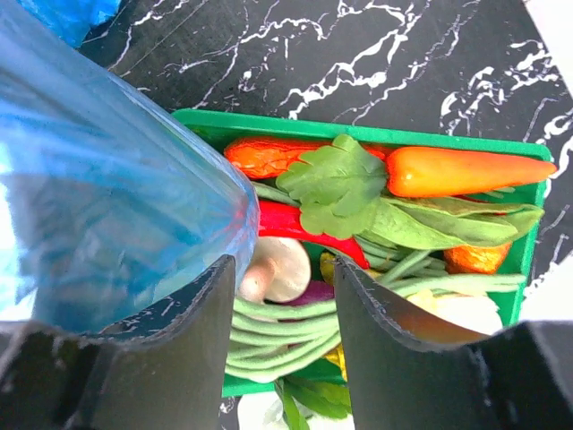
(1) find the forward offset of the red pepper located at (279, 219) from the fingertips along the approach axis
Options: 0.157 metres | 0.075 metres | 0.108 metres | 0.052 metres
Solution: 0.108 metres
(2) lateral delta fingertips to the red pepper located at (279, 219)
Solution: 0.006 metres left.
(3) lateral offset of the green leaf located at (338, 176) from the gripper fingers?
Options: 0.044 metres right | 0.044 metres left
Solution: 0.044 metres right
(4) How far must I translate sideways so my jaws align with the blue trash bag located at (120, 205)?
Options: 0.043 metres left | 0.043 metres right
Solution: 0.043 metres left
